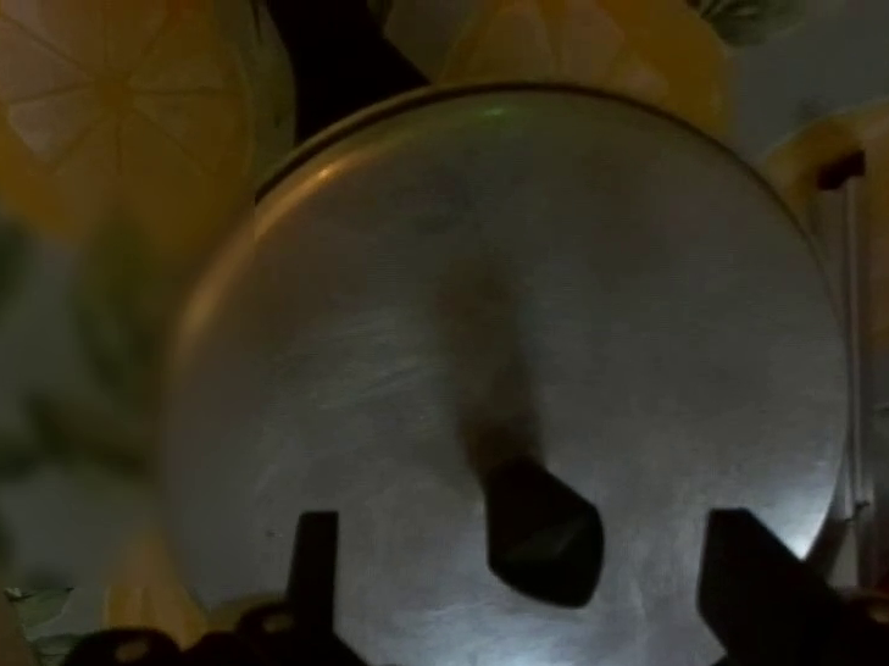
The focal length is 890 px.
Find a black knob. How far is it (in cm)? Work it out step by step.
Position in the image: (546, 536)
Opposite edges: (487, 535), (601, 527)
Size in the image = √((601 − 487)² + (535 − 527)²) = 114 px
Real size ≈ 2.2 cm
Distance from the camera = focal length × real size / size in the image = 890 × 2.2 / 114 = 17.2 cm
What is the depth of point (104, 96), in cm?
22.2
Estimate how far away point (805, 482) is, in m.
0.200
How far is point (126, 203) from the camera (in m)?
0.233
